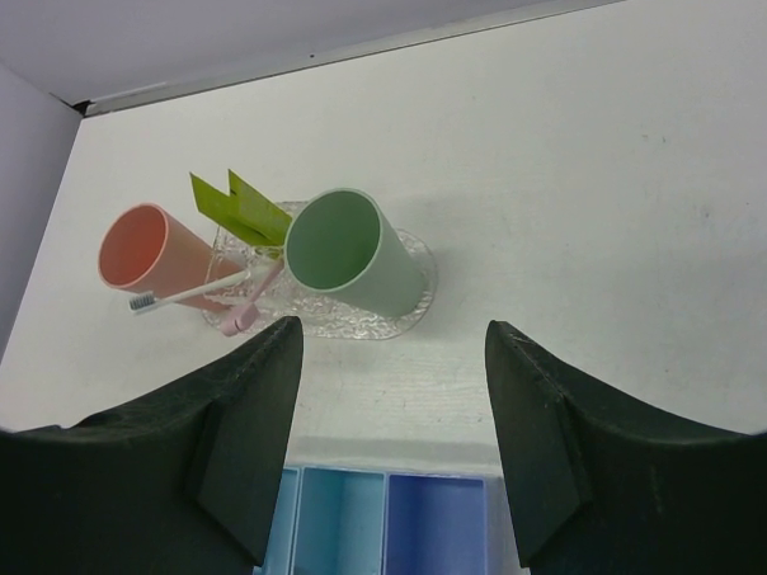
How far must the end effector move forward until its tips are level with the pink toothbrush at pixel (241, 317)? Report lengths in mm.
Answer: 142 mm
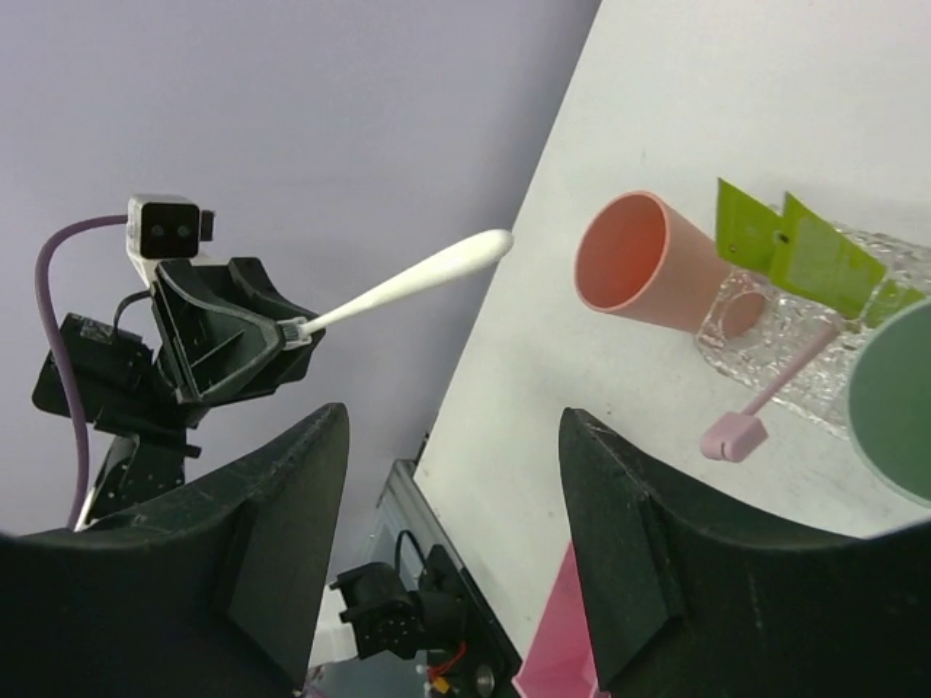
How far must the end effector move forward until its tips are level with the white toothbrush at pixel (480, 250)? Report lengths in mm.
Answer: 108 mm
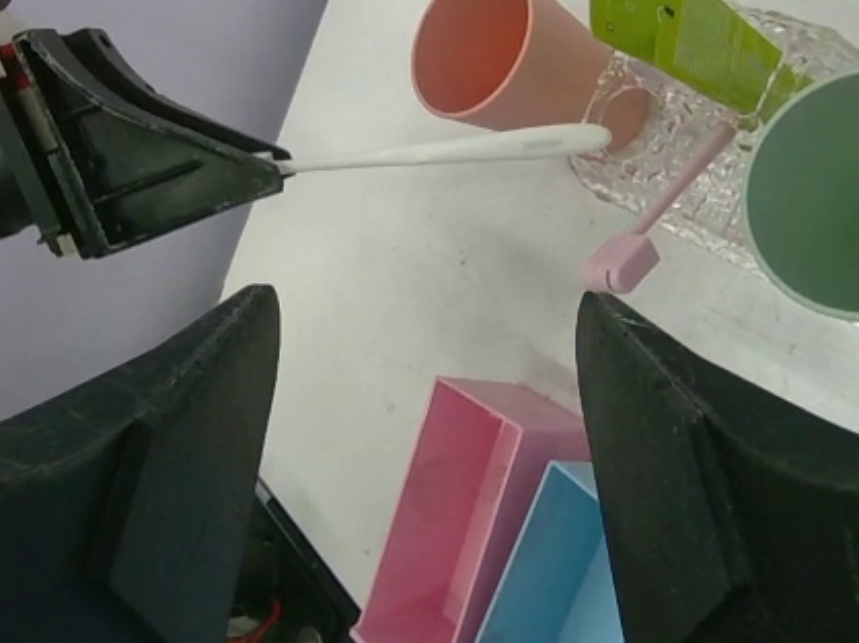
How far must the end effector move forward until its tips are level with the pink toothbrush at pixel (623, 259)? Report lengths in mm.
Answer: 114 mm
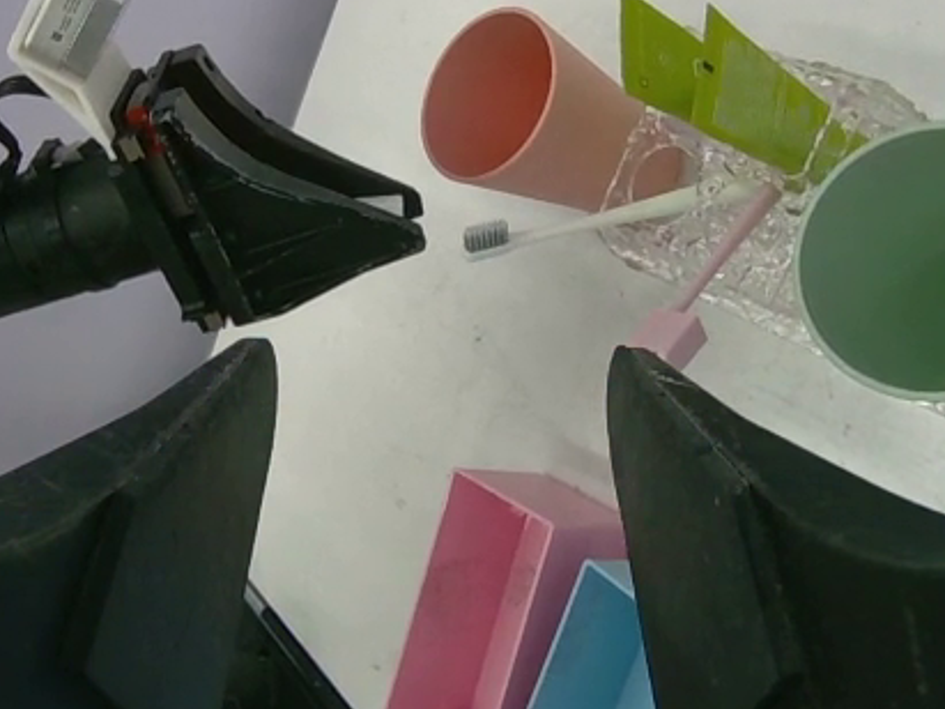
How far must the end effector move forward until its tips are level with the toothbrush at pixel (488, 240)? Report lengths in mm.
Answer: 176 mm
